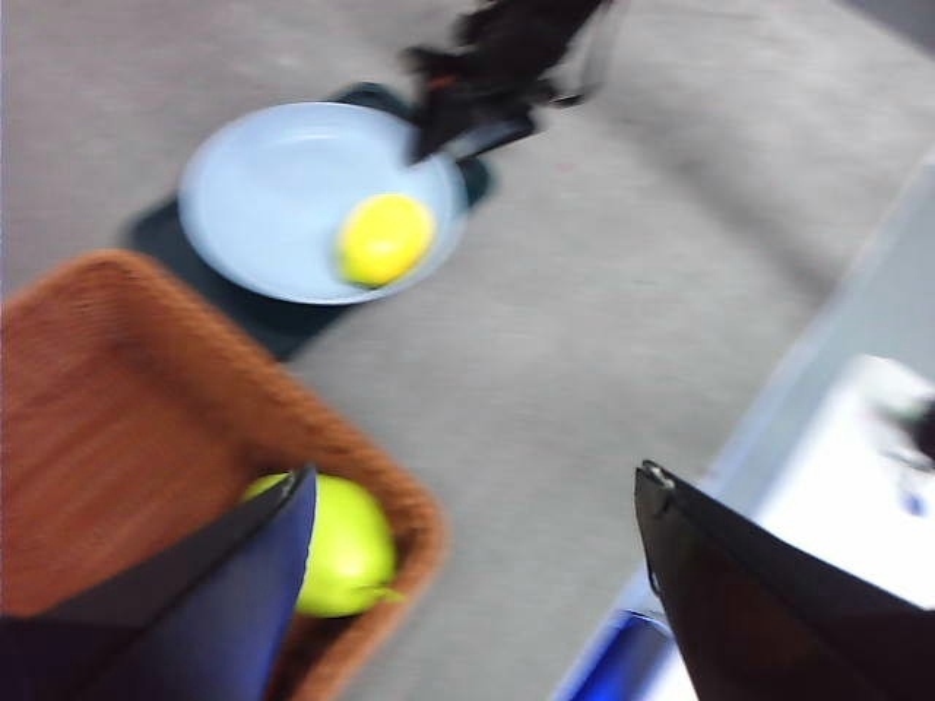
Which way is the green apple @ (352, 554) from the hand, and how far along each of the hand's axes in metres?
0.06 m left, 0.14 m down, 0.16 m forward
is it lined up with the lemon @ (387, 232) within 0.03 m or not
No
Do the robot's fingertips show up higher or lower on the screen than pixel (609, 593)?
Higher
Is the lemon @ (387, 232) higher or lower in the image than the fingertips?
Higher
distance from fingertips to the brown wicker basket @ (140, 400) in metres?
Approx. 0.38 m
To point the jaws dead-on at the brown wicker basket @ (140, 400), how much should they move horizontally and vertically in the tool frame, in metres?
0.22 m left, 0.11 m down
